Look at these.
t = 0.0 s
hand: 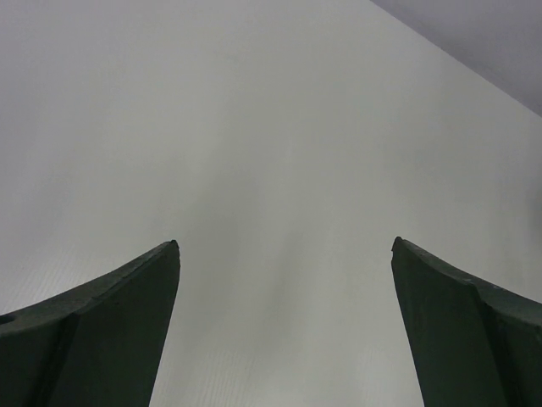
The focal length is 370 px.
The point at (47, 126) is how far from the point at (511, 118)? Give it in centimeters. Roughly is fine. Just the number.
68
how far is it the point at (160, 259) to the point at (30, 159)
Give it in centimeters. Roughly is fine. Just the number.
26
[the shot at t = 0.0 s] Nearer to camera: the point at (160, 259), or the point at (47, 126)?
point at (160, 259)
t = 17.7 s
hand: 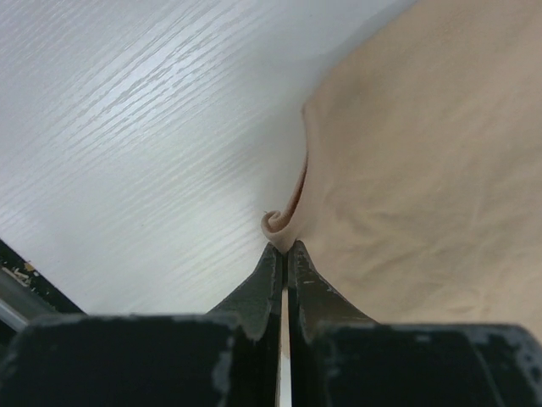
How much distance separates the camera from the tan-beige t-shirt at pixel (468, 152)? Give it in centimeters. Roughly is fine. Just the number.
19
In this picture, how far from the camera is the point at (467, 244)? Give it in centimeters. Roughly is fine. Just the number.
21
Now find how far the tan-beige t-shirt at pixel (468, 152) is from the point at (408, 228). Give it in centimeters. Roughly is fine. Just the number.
5
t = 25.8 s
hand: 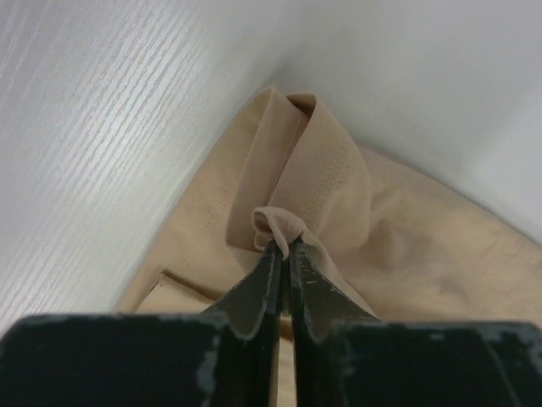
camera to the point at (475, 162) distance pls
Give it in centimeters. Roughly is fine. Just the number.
21
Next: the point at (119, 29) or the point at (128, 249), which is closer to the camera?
point at (119, 29)
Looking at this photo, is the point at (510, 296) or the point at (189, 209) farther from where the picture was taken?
point at (510, 296)
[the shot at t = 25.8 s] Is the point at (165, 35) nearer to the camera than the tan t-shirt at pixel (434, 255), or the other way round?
point at (165, 35)
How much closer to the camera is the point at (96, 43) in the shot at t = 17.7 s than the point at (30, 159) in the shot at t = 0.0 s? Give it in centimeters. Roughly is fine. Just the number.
15
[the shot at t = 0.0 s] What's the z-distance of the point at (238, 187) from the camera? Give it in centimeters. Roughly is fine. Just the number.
39
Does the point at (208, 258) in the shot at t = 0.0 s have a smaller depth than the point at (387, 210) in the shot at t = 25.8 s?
no
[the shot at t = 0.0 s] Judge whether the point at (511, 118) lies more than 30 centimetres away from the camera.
yes
